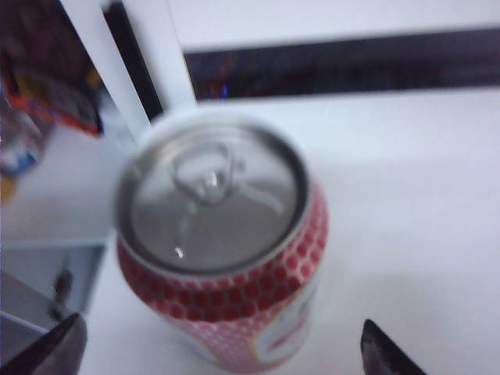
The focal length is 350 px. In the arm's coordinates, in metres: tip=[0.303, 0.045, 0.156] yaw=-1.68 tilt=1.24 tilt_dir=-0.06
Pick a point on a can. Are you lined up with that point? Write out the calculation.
Can: pixel (219, 250)
Going straight down, the gripper lands at: (221, 324)
Error right in the image ~ 0.003 m
Error up in the image ~ 0.013 m
Image right, in the arm's axes = (cos(yaw), sin(yaw)) = (cos(-1.68), sin(-1.68)) = (-0.109, -0.994)
Image up, in the arm's axes = (-sin(yaw), cos(yaw)) = (0.994, -0.109)
Move = error right * image right + error up * image up = 0.003 * (-0.109, -0.994) + 0.013 * (0.994, -0.109) = (0.013, -0.004) m
Target = tip + move = (0.303, 0.045) + (0.013, -0.004) = (0.316, 0.041) m
Distance to move = sqrt(0.013**2 + (-0.004)**2) = 0.014 m
Lined up (within 0.02 m)? 0.014 < 0.02, so yes
